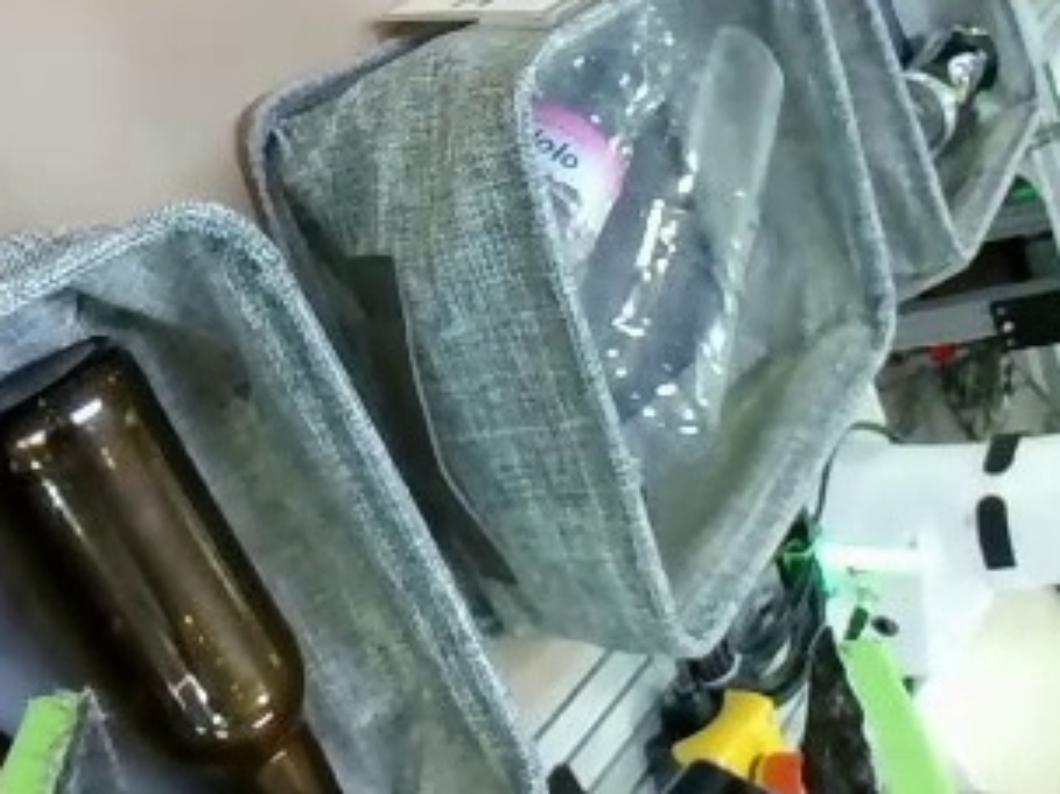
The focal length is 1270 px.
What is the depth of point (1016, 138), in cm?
79.8
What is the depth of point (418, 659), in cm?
37.8
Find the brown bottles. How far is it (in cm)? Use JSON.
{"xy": [131, 610], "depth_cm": 33.3}
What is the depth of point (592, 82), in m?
0.56
